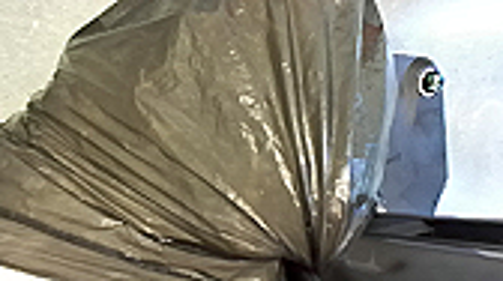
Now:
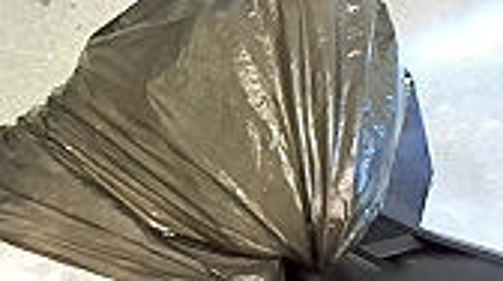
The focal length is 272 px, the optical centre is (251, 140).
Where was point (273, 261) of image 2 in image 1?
moved
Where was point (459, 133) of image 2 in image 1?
[469, 123]
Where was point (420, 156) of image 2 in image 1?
[436, 161]
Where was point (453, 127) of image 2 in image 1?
[464, 116]
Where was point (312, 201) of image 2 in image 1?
moved
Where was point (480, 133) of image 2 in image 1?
[490, 123]
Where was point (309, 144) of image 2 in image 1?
moved
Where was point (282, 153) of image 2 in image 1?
moved
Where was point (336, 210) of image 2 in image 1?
moved
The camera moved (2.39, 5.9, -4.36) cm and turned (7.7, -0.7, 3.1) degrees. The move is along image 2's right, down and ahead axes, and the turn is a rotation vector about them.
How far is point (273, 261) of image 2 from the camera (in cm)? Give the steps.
Match in image 1: it moved, so can't triangulate
Estimated depth ≈ 12.3 cm
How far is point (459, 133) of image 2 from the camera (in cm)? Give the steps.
Match in image 1: (469, 123)
Lens distortion: small
Without the rotation = (469, 123) rotated by (-7.7, 0.7, -3.1) degrees = (474, 148)
Disparity in x = 474 − 459 = 15 px
Pixels from centre = 474 − 251 = 223 px
Depth = (focal length × move right − pixels from centre × move ahead) ÷ disparity = (272 × 2.39 − 223 × (-4.36)) ÷ 15 = (650.08 − (-972.28)) ÷ 15 = 1622.36 ÷ 15 = 108.2 cm
